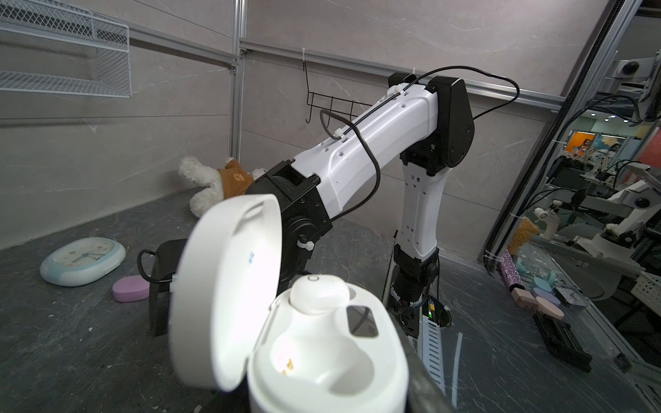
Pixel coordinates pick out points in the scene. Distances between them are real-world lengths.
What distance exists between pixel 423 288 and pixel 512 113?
515 millimetres

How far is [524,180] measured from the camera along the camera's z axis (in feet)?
2.114

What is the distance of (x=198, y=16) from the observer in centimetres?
69.4

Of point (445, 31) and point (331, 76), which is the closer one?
point (445, 31)

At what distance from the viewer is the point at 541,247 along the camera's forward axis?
93.9cm

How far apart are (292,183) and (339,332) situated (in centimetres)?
17.3

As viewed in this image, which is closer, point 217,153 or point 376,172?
point 376,172

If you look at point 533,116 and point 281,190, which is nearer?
point 281,190

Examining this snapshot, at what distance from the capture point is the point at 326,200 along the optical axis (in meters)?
0.227

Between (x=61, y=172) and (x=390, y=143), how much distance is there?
0.718m

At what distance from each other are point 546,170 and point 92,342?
1006 mm

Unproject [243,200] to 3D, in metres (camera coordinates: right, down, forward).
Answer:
(-0.028, 0.001, 0.076)

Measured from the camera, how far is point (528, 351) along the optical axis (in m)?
0.489

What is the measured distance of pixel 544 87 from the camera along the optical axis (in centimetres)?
59.5

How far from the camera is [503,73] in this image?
0.617 meters

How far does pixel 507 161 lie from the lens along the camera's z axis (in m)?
0.670

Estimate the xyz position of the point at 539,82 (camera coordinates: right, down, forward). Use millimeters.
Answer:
(541, -273, 596)
